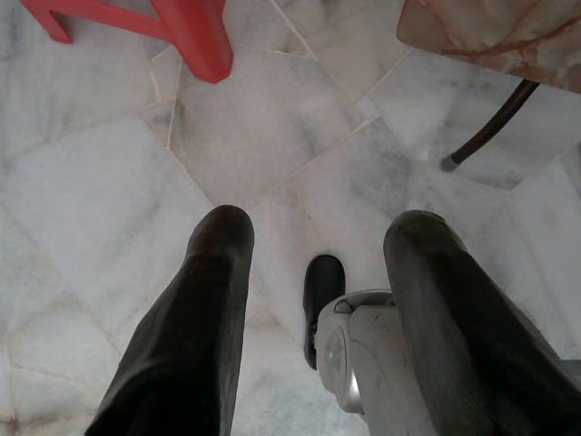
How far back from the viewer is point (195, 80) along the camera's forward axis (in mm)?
676

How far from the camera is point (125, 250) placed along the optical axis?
66.4cm

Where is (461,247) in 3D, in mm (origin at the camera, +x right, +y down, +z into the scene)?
(39, 6, 85)

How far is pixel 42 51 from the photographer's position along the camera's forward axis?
681 mm

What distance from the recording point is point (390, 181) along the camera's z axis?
667mm

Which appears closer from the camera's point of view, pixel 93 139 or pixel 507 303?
pixel 507 303

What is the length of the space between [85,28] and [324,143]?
0.490 metres

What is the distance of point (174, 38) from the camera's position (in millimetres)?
551

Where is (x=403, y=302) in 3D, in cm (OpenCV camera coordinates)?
(2.8, 2.0, 9.2)

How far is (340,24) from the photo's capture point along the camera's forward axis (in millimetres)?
684

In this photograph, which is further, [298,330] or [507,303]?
[298,330]

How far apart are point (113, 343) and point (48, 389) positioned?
0.456 ft

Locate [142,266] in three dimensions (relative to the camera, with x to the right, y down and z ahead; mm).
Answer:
(-266, 85, 662)

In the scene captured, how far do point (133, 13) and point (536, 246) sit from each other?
770 millimetres

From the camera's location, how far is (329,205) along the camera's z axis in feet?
2.180

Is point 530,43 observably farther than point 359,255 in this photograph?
No

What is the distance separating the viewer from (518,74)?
420 millimetres

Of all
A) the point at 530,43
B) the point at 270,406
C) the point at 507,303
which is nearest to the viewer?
the point at 507,303

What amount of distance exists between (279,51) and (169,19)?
0.748 feet

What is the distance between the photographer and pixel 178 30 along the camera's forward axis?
52.8 centimetres

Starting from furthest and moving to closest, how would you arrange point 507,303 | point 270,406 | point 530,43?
point 270,406 > point 530,43 > point 507,303

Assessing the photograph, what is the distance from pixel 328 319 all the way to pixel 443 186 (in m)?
0.412

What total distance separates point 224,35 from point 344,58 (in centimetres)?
21.9
